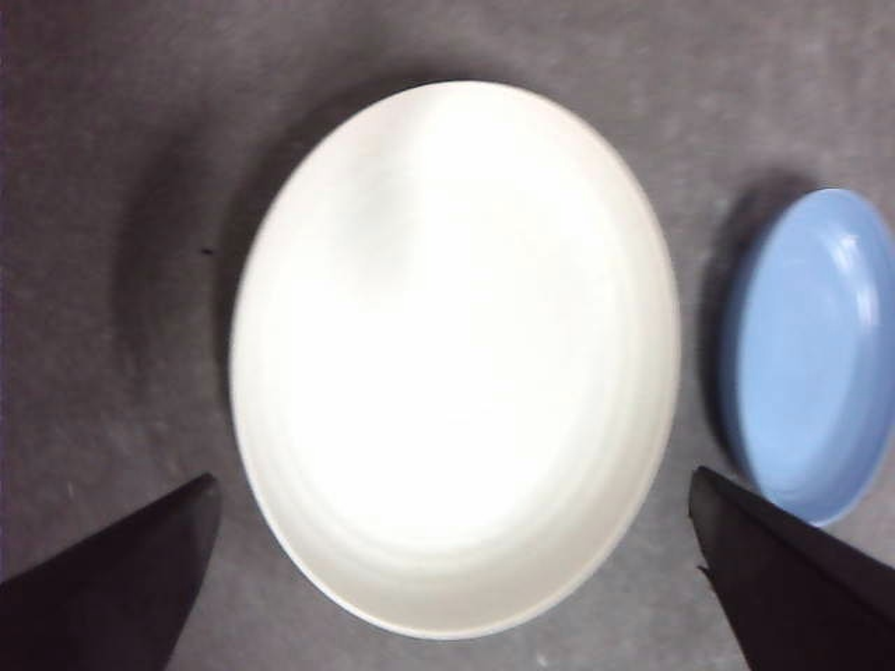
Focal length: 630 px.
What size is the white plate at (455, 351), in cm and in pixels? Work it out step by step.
Physical size: about 19.9 cm
Edge pixels: (454, 83), (454, 639)
Size in pixels = 639 - 83 = 556 px
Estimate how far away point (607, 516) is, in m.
0.28
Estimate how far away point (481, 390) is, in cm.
26.5
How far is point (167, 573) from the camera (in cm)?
10.3
